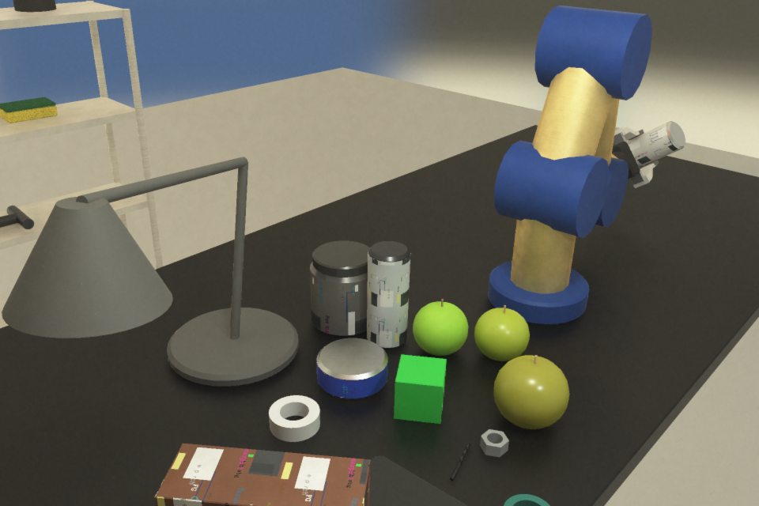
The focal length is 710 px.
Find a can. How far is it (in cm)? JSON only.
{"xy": [387, 293], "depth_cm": 88.2}
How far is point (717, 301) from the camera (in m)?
1.05
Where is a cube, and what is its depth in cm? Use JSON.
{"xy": [420, 389], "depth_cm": 77.6}
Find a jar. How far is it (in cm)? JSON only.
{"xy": [339, 288], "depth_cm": 90.8}
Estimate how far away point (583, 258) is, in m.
1.17
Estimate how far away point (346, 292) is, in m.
0.91
